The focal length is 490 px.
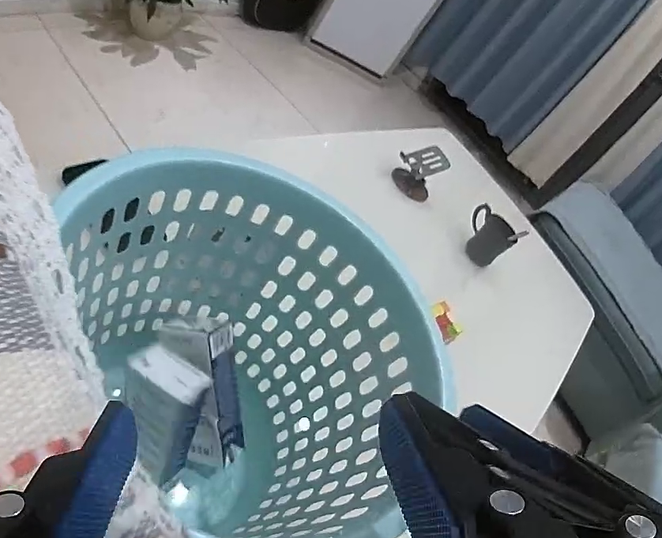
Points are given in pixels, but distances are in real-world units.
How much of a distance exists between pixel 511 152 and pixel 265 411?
2.382 meters

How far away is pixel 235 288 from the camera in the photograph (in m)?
0.414

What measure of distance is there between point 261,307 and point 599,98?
2357 millimetres

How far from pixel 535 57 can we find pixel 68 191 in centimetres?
255.0

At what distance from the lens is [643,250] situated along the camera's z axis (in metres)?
1.837

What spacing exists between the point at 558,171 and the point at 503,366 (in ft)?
6.271

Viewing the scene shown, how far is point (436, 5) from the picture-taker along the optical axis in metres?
2.164

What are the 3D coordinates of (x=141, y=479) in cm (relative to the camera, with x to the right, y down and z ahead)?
(-6.0, 6.9, 13.8)

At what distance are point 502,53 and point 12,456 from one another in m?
2.731

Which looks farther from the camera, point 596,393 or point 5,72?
point 596,393

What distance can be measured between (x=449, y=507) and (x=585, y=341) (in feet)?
5.157

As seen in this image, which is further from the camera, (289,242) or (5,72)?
(5,72)

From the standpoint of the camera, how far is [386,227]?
0.875 m

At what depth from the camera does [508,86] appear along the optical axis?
234.9cm

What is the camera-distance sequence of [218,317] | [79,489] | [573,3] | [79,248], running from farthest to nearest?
[573,3], [218,317], [79,248], [79,489]

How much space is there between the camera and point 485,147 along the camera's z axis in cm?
262.0

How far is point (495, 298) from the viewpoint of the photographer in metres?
0.941

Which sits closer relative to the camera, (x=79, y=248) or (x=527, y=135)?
(x=79, y=248)

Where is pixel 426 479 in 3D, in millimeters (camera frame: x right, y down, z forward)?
(19, 40, 87)

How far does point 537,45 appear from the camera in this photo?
216.9cm

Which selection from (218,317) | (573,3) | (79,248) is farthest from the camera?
(573,3)

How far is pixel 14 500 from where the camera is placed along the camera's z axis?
0.064m

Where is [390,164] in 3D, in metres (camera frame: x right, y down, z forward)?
(0.133, -0.226, 1.040)
